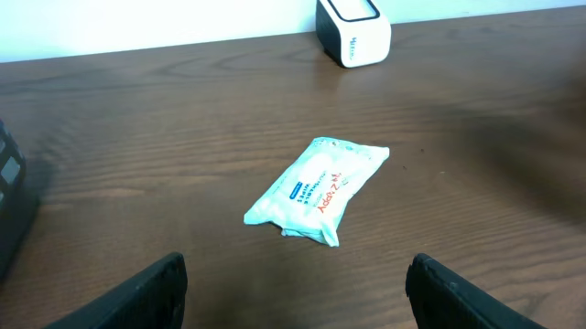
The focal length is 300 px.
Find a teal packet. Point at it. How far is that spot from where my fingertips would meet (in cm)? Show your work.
Where the fingertips would meet: at (291, 270), depth ≈ 9.5 cm
Teal packet: at (302, 204), depth ≈ 24.5 cm
Forward = object depth − fingertip depth = 24.5 − 9.5 = 15.0 cm
Right of the fingertips ≈ 0.7 cm
Down from the fingertips ≈ -0.2 cm
Straight-line distance = √(forward² + right² + down²) = √(15.0² + 0.7² + (-0.2)²) = 15.0 cm
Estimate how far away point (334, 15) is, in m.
0.44
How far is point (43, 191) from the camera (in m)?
0.28
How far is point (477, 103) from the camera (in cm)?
39.8
